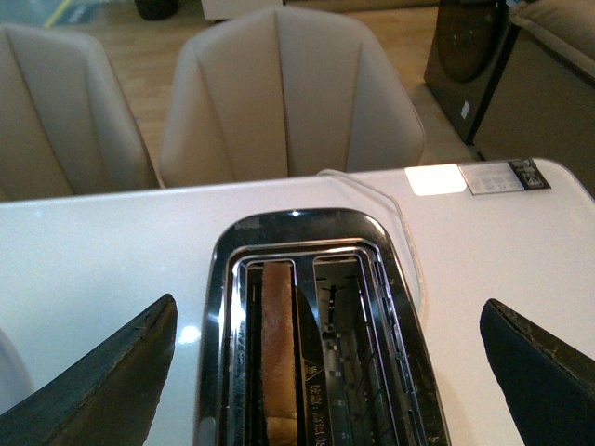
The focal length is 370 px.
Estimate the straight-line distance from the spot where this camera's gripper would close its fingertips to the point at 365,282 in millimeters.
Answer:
195

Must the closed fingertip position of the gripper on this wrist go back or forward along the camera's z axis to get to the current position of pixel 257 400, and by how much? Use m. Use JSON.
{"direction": "forward", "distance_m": 0.136}

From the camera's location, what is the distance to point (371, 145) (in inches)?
29.13

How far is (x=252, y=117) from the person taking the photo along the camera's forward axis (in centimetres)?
73.2

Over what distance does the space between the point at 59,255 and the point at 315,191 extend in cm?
40.8

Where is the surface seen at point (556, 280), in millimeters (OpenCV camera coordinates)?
(355, 72, 503)

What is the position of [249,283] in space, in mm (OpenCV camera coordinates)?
(-37, 44, 289)

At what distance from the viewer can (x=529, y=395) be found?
8.2 cm

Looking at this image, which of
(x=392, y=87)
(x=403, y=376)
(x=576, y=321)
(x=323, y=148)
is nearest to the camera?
(x=403, y=376)

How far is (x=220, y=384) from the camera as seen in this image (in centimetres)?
24.0

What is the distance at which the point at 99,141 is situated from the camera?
727 mm

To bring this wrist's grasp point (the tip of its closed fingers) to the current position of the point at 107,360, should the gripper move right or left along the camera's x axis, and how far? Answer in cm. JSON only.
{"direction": "left", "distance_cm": 4.5}

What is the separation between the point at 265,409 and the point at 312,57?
65.1 centimetres

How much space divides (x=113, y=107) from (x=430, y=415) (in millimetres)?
703

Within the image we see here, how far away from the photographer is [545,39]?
1.230 m

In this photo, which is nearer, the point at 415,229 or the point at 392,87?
the point at 415,229

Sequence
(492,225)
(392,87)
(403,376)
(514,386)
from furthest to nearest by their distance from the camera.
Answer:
(392,87), (492,225), (403,376), (514,386)

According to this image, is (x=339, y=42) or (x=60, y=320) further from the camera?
(x=339, y=42)

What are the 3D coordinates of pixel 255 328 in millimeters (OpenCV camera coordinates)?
(-30, 72, 265)

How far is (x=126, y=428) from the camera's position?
0.077m

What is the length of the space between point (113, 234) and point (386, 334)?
0.474m

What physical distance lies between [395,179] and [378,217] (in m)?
0.095

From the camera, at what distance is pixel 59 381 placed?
2.65 inches

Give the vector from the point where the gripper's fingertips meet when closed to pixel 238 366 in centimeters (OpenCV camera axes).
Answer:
(-4.7, 7.0, 14.5)

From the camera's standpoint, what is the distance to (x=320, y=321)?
0.867 feet

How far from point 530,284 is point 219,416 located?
1.499ft

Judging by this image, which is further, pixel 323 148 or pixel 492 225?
pixel 323 148
